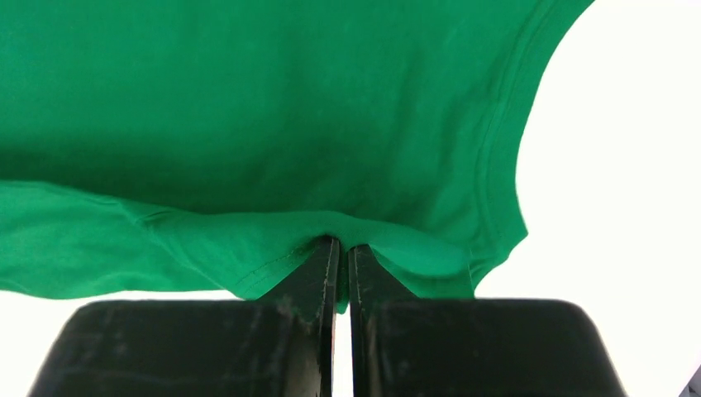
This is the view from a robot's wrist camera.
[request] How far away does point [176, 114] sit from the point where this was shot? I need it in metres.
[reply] 0.208 m
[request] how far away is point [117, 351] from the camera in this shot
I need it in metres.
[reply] 0.031 m
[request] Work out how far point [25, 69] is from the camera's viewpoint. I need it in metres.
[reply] 0.193 m
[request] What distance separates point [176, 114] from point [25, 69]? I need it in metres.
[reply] 0.080 m
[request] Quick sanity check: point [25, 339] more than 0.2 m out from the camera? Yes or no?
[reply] Yes
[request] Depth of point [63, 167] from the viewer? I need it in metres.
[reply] 0.217 m
